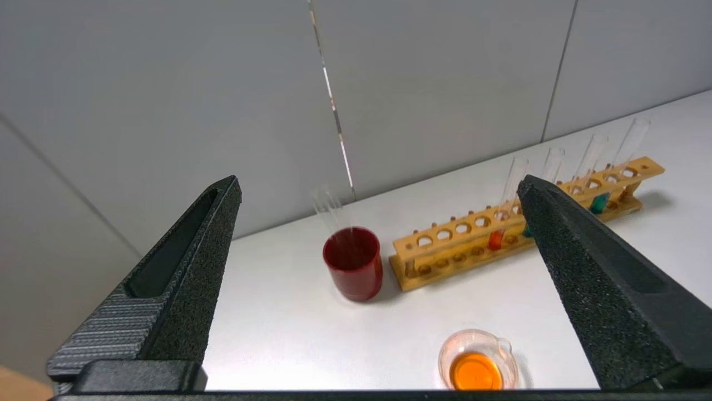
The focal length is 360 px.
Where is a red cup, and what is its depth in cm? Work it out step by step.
Position in the image: (352, 247)
Endpoints: (342, 229), (372, 297)
Apparent size = √((372 - 342)² + (297 - 229)²) = 74 px
Physical size ≈ 11.2 cm
Depth = focal length × physical size / apparent size = 360 × 11.2 / 74 = 54.5 cm
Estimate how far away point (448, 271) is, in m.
0.55
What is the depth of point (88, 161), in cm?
52.5
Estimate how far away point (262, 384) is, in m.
0.49
